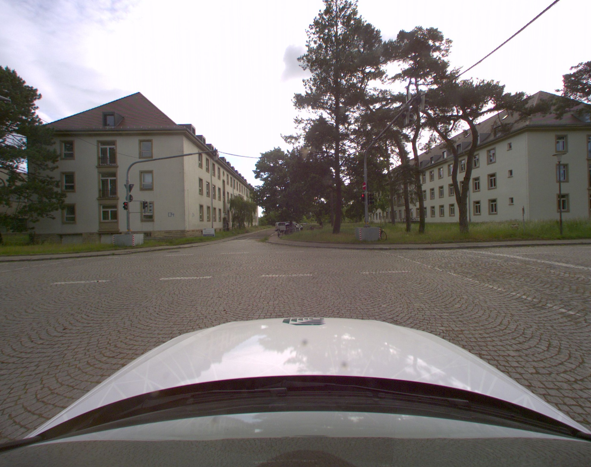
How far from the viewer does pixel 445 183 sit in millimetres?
45090

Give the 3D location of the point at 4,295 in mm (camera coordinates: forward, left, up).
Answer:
(6242, 6948, -1459)

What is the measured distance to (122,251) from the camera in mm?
17265

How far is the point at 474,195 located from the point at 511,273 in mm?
38173

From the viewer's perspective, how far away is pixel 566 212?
29272mm

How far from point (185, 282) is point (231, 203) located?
41.2 m

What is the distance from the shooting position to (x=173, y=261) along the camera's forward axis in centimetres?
1125

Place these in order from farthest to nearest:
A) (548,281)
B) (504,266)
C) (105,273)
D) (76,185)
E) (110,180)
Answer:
(110,180) > (76,185) > (105,273) > (504,266) > (548,281)

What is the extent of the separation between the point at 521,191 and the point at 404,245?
26.3m

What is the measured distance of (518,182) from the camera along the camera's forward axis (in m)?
30.5

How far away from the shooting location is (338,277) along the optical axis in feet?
23.3

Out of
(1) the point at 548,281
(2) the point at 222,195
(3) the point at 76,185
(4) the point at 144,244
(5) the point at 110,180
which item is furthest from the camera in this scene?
(2) the point at 222,195

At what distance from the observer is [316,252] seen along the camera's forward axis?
12.8 m

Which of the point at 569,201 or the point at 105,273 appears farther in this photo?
the point at 569,201

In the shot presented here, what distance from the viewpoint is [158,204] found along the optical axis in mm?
28185

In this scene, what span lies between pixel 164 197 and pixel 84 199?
8599mm

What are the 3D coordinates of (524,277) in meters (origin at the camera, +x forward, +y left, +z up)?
(6.56, -5.99, -1.14)

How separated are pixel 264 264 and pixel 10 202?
2551cm

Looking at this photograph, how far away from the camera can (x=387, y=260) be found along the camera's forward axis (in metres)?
9.61

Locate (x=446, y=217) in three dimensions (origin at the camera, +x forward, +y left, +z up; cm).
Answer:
(4542, -2738, 291)

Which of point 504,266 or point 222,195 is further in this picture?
point 222,195

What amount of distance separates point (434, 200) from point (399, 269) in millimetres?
47744

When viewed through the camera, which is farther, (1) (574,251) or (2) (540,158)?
(2) (540,158)
